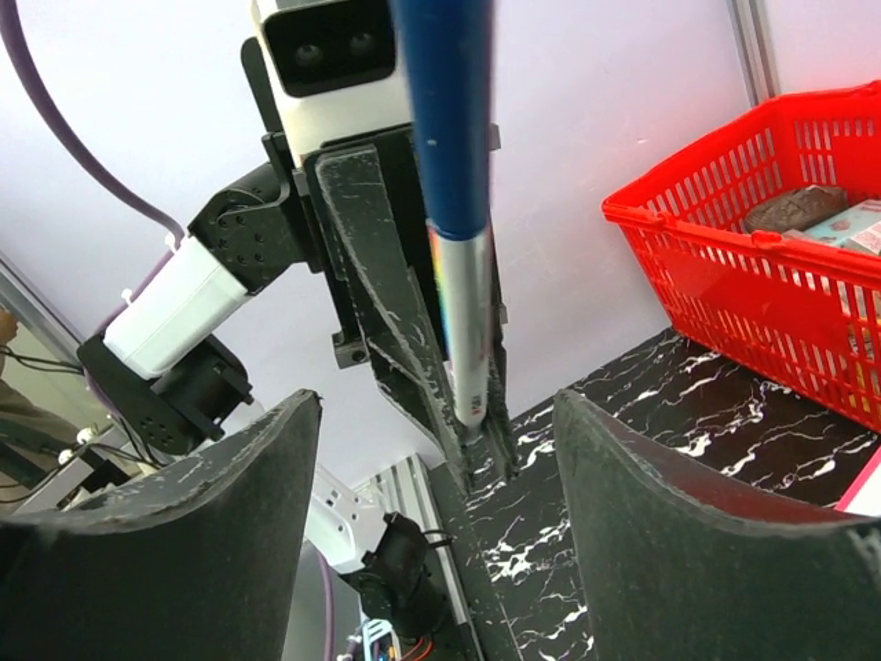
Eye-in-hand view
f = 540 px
Robot, is the marker under 0.05 m from your finger tips? Answer in JSON.
Answer: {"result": false}
